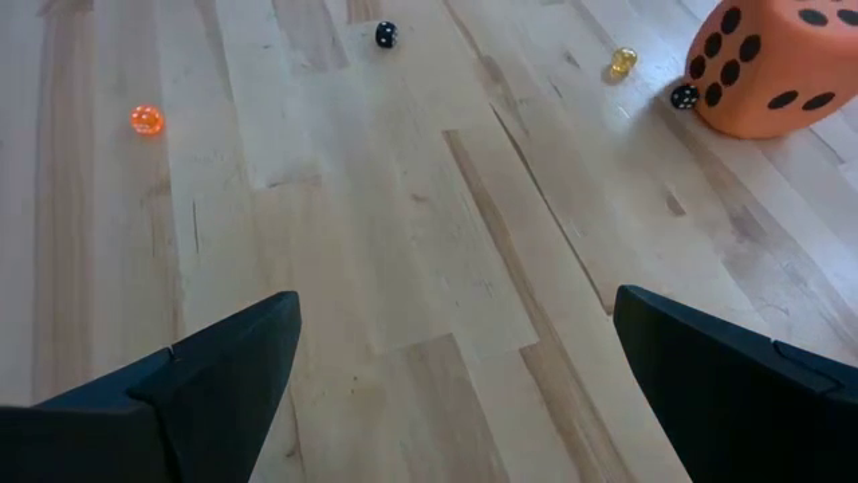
If this photo were rotated 90 degrees counterclockwise, would the orange-red die seen at [772, 54] end up nearer the top or bottom?
top
If you covered the left half of this photo with your hand, would most of the small black die seen at [687, 94] still be visible?
yes
If the gripper visits the small black die seen at [687, 94] and then comes home, is the outward part of the trip rightward as seen from the wrist camera?
yes
With columns numbered from the right edge, is the column shift that would bring the orange-red die seen at [772, 54] to the centre positive or negative?
positive
